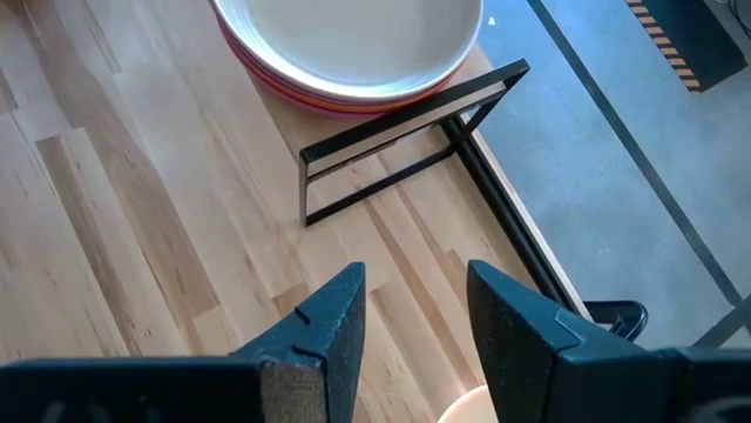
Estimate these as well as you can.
Prompt: In tool terms, how much left/right and up/down until the tool tip points at the matte cream plate located at [360, 51]? A rough figure will do. Say it as you would aloud.
Response: left by one inch, up by three inches

Prompt: How far forward must the end effector still travel before its fingertips draw even with the matte cream plate located at [360, 51]? A rough figure will do. Say it as you would aloud.
Response: eight inches

